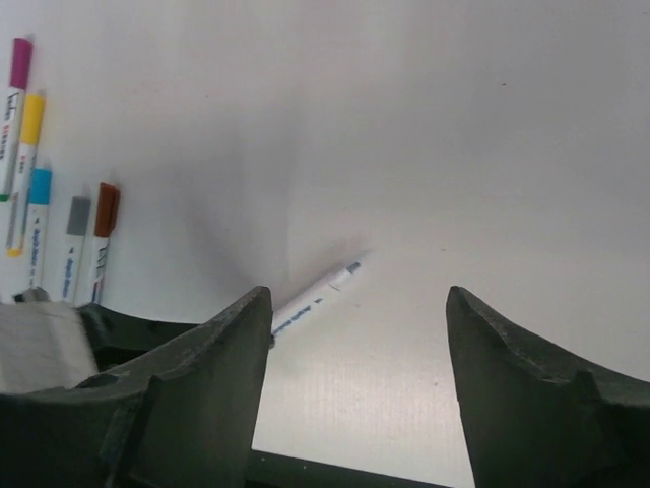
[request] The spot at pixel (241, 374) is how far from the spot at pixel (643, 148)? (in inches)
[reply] 8.3 in.
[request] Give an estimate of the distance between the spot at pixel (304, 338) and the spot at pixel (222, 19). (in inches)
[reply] 8.8 in.
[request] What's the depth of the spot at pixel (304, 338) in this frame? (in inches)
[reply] 11.3 in.
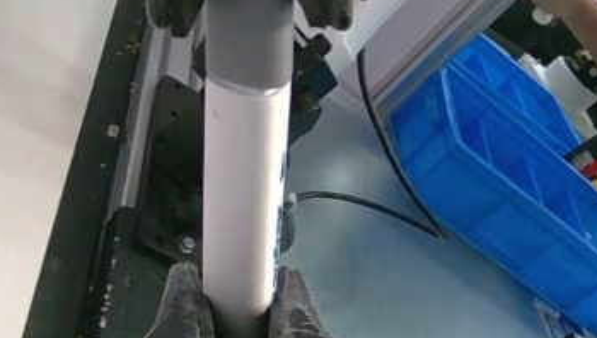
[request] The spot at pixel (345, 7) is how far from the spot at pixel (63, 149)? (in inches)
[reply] 17.0 in.
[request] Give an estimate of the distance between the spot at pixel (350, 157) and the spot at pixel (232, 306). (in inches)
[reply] 26.1 in.
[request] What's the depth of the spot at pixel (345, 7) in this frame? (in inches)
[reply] 3.4 in.
